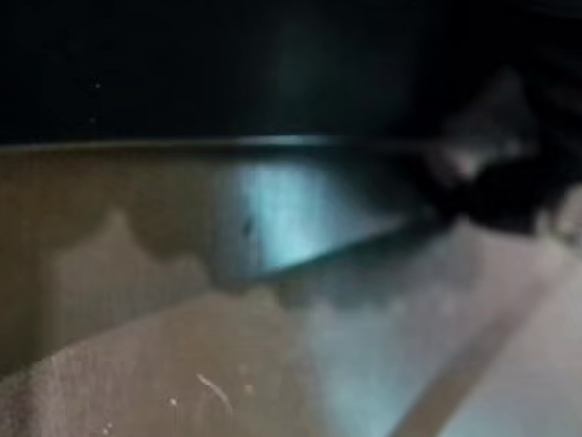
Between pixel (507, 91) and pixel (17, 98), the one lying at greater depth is pixel (507, 91).
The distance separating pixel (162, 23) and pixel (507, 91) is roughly nine centimetres.
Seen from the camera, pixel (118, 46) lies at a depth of seven centimetres.
